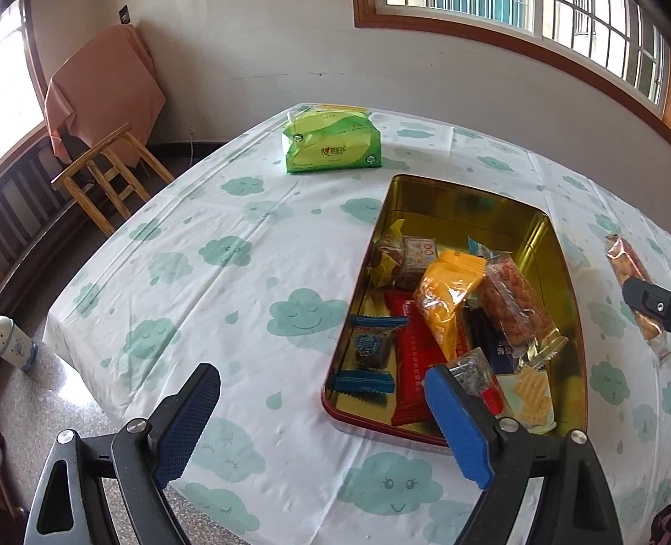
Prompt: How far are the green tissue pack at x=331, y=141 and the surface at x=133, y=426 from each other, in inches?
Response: 14.5 inches

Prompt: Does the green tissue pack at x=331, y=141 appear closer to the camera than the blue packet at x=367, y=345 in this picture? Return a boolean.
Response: false

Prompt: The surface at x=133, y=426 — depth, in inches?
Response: 2.3 inches

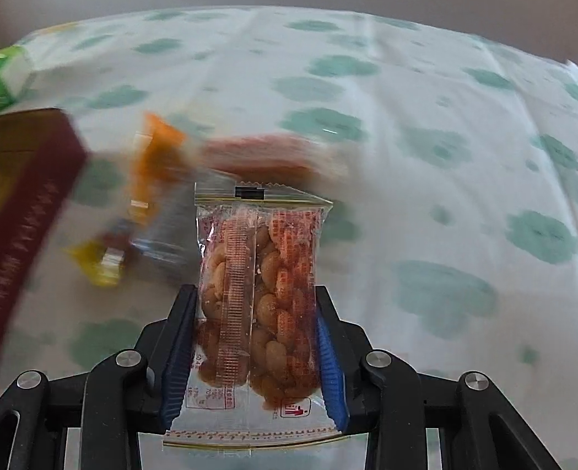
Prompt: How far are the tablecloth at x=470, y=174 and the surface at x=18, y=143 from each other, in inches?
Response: 15.6 inches

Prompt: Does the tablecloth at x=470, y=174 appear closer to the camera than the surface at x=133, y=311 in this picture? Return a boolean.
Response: false

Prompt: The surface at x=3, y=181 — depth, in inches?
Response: 9.1 inches

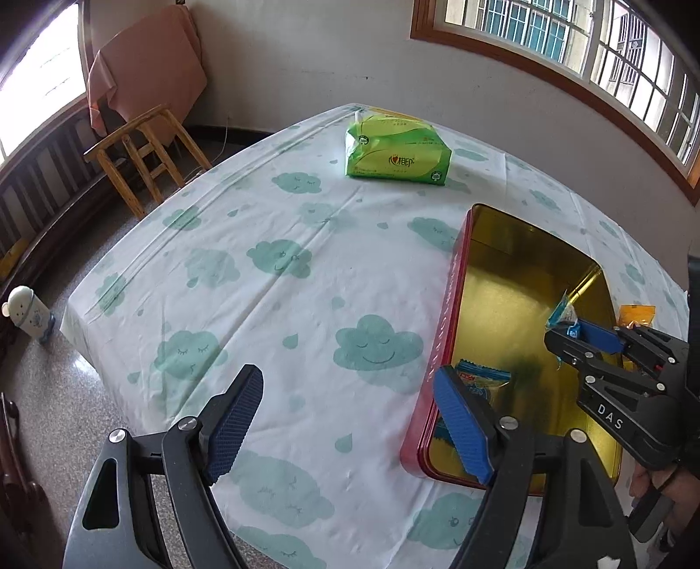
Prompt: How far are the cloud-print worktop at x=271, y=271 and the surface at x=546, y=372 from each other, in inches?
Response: 10.4 inches

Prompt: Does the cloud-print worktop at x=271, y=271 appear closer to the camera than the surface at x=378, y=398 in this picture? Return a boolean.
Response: false

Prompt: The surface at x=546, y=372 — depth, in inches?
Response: 7.3 inches

